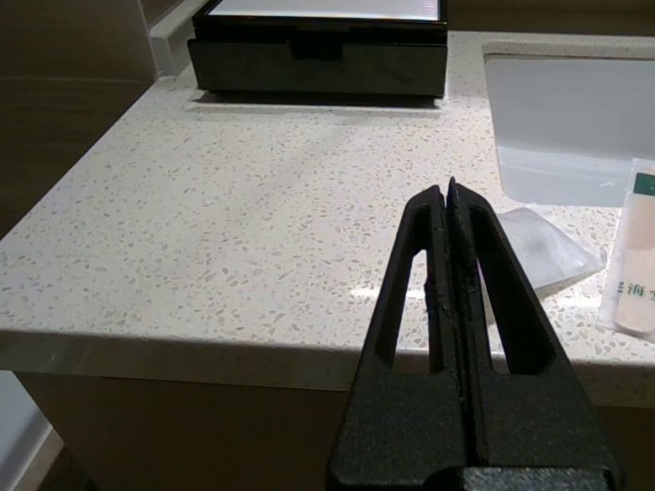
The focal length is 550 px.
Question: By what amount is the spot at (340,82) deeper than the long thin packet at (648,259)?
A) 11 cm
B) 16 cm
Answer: B) 16 cm

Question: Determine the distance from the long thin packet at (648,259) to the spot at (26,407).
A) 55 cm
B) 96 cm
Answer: A) 55 cm

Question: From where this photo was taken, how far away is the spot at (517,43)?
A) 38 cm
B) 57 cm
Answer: B) 57 cm

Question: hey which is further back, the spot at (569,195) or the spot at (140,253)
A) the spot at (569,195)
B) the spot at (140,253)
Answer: A) the spot at (569,195)

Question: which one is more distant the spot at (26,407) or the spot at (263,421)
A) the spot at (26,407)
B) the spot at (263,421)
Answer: A) the spot at (26,407)

